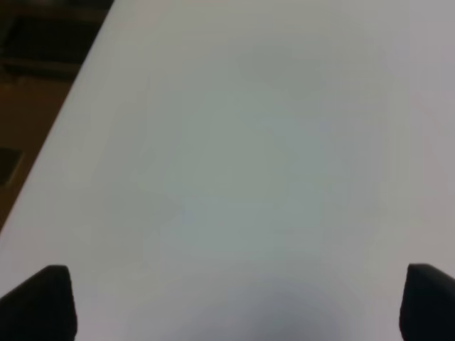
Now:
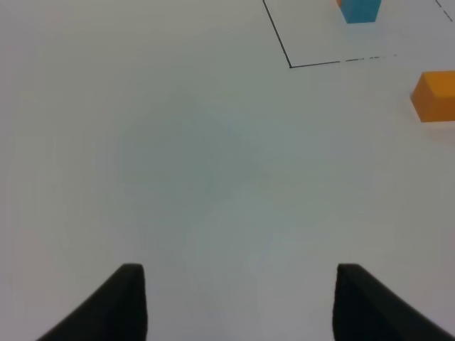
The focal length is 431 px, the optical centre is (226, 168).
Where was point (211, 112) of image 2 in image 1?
[385, 143]
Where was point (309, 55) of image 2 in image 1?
out of view
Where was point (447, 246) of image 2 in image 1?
out of view
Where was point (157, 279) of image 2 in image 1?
[300, 323]
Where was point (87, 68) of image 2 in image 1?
[264, 57]
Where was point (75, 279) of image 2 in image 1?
[227, 296]
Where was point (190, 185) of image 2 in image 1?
[348, 228]
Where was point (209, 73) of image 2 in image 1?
[391, 91]
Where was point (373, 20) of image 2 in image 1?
out of view
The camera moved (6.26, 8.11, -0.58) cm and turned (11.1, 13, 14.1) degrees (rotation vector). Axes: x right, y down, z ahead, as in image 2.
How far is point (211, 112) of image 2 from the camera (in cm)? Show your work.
Same point in image 1: (385, 143)
Lens distortion: small
Corrected for the turn = (385, 143) rotated by (-11.1, -13, -14.1) degrees = (281, 201)
Parallax in y = 201 - 112 = 89 px
Pixels from centre = 201 - 168 = 33 px
Depth = (focal length × move down - pixels from centre × move ahead) / parallax = (431 × 8.11 - 33 × (-0.58)) / 89 = (3495.41 - (-19.14)) / 89 = 3514.55 / 89 = 39.5 cm
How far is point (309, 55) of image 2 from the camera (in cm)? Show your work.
Same point in image 1: out of view, so can't triangulate
Depth by eye ≈ 45.2 cm
